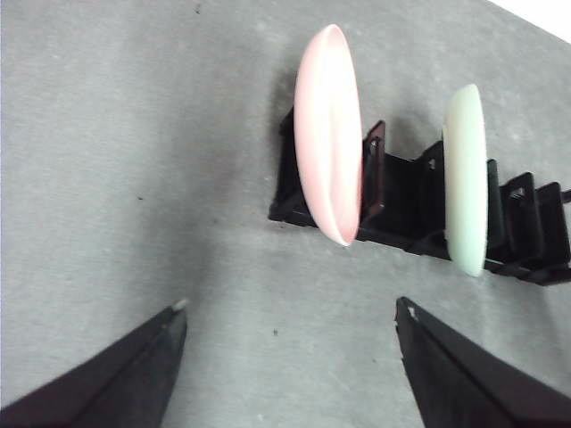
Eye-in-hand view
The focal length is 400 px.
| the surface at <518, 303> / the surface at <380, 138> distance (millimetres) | 290 |
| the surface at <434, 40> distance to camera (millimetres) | 635 |
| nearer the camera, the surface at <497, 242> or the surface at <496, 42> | surface at <497, 242> |
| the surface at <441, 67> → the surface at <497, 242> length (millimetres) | 308 |
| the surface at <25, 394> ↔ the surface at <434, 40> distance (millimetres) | 674 |
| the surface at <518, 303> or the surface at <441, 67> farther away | surface at <441, 67> |
